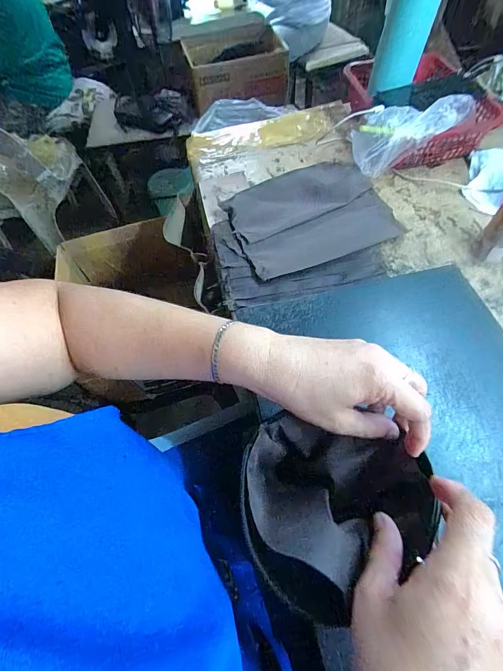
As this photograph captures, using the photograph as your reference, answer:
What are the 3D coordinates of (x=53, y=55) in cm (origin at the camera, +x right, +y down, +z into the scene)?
(-94.4, -133.3, 162.2)

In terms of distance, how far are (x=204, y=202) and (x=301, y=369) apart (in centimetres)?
44.5

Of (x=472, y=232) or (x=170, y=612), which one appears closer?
(x=170, y=612)

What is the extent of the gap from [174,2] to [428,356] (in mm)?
1778

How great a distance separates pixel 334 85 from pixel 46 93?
1.490 m

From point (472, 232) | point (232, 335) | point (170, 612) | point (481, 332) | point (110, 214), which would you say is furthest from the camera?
point (110, 214)

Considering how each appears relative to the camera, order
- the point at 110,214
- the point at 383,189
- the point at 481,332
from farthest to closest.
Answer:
the point at 110,214 → the point at 383,189 → the point at 481,332

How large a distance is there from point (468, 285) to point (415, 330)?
0.118 metres

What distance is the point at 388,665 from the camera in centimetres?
15.4

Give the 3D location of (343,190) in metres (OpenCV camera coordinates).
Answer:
(0.149, -0.236, 0.555)

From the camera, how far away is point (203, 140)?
27.33 inches

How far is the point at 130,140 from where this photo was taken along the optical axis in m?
1.426

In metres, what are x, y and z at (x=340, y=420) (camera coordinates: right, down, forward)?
(0.063, 0.060, 0.240)

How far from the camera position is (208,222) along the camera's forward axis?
0.559 meters

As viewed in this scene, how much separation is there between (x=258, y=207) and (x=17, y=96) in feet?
6.114

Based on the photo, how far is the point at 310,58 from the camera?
1689mm

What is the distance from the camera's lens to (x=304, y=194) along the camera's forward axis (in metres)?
0.560

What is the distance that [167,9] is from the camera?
1.254m

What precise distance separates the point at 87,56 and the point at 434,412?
110.36 inches

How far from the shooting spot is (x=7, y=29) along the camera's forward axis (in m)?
1.537

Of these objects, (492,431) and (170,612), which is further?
(492,431)

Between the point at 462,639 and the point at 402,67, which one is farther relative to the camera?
the point at 402,67

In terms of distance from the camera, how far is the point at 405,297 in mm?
443
